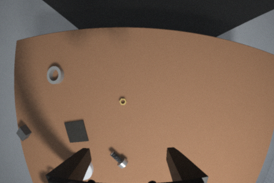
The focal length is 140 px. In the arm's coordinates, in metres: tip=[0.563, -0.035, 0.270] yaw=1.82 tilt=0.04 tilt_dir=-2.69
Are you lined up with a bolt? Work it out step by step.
Bolt: pixel (120, 160)
Spot straight below the gripper: (134, 106)
Offset right in the image ≈ -0.042 m
Offset up in the image ≈ -0.149 m
Image right, in the arm's axes = (cos(yaw), sin(yaw)) = (cos(1.82), sin(1.82)) = (-0.247, 0.969)
Image up, in the arm's axes = (-sin(yaw), cos(yaw)) = (-0.969, -0.247)
Move = offset right × image right + offset up × image up = -0.042 × (-0.247, 0.969) + (-0.149) × (-0.969, -0.247) = (0.155, -0.004) m
Goal = tip + move = (0.563, -0.035) + (0.155, -0.004) = (0.718, -0.039) m
Distance to move = √(0.155² + (-0.004)²) = 0.155 m
Lined up (within 0.02 m)? 0.155 ≥ 0.02, so no
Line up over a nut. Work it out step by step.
Nut: pixel (123, 99)
Spot straight below the gripper: (134, 106)
Offset right in the image ≈ -0.029 m
Offset up in the image ≈ 0.021 m
Image right, in the arm's axes = (cos(yaw), sin(yaw)) = (cos(1.82), sin(1.82)) = (-0.247, 0.969)
Image up, in the arm's axes = (-sin(yaw), cos(yaw)) = (-0.969, -0.247)
Move = offset right × image right + offset up × image up = -0.029 × (-0.247, 0.969) + 0.021 × (-0.969, -0.247) = (-0.013, -0.033) m
Goal = tip + move = (0.563, -0.035) + (-0.013, -0.033) = (0.550, -0.068) m
Distance to move = √((-0.013)² + (-0.033)²) = 0.035 m
Lined up before the move (within 0.02 m)? 0.035 ≥ 0.02, so no
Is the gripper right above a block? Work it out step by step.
Block: pixel (23, 132)
Spot straight below the gripper: (134, 106)
Offset right in the image ≈ -0.359 m
Offset up in the image ≈ -0.077 m
Image right, in the arm's axes = (cos(yaw), sin(yaw)) = (cos(1.82), sin(1.82)) = (-0.247, 0.969)
Image up, in the arm's axes = (-sin(yaw), cos(yaw)) = (-0.969, -0.247)
Move = offset right × image right + offset up × image up = -0.359 × (-0.247, 0.969) + (-0.077) × (-0.969, -0.247) = (0.163, -0.329) m
Goal = tip + move = (0.563, -0.035) + (0.163, -0.329) = (0.726, -0.364) m
Distance to move = √(0.163² + (-0.329)²) = 0.367 m
Lined up (within 0.02 m)? 0.367 ≥ 0.02, so no
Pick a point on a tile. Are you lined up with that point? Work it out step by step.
Tile: pixel (76, 131)
Spot straight below the gripper: (134, 106)
Offset right in the image ≈ -0.168 m
Offset up in the image ≈ -0.069 m
Image right, in the arm's axes = (cos(yaw), sin(yaw)) = (cos(1.82), sin(1.82)) = (-0.247, 0.969)
Image up, in the arm's axes = (-sin(yaw), cos(yaw)) = (-0.969, -0.247)
Move = offset right × image right + offset up × image up = -0.168 × (-0.247, 0.969) + (-0.069) × (-0.969, -0.247) = (0.108, -0.146) m
Goal = tip + move = (0.563, -0.035) + (0.108, -0.146) = (0.671, -0.181) m
Distance to move = √(0.108² + (-0.146)²) = 0.182 m
Lined up (within 0.02 m)? 0.182 ≥ 0.02, so no
